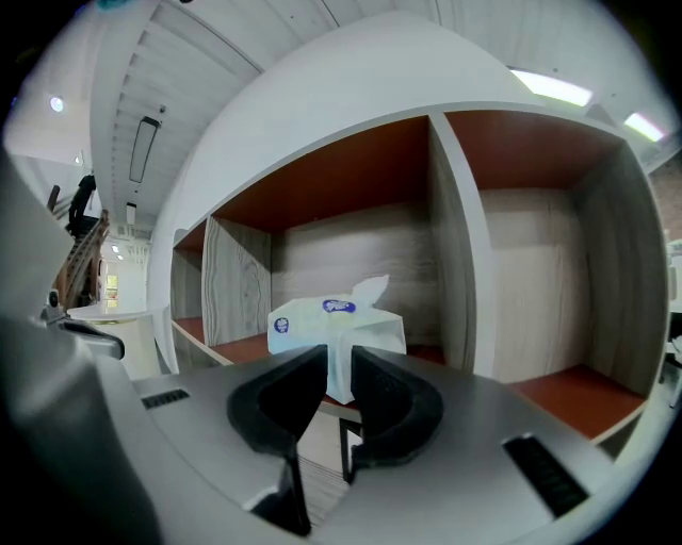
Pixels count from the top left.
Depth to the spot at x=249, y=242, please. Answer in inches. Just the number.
10.8
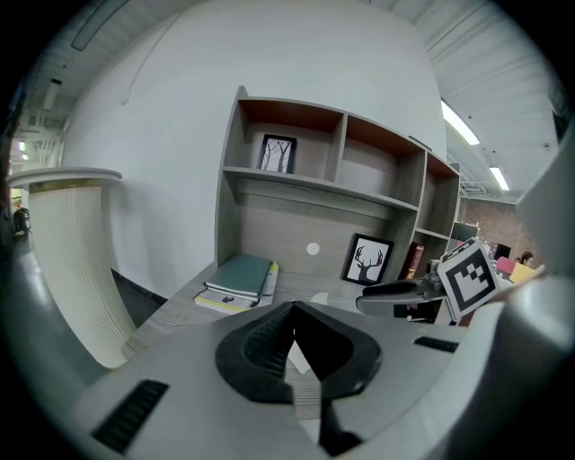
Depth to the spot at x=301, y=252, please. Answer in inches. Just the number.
20.1
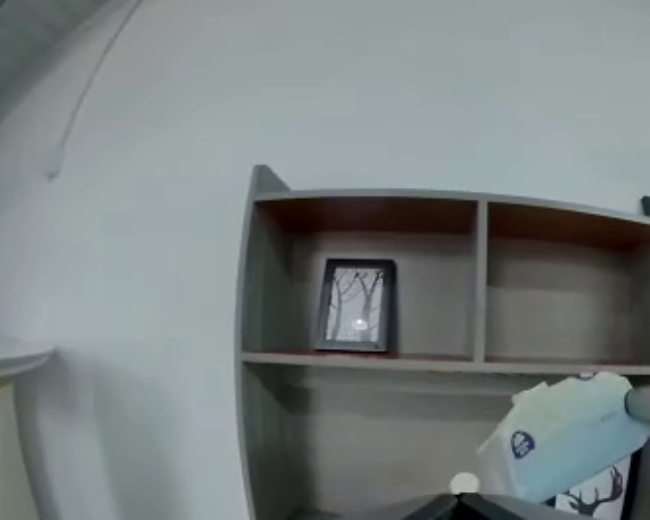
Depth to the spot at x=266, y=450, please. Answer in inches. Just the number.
15.9
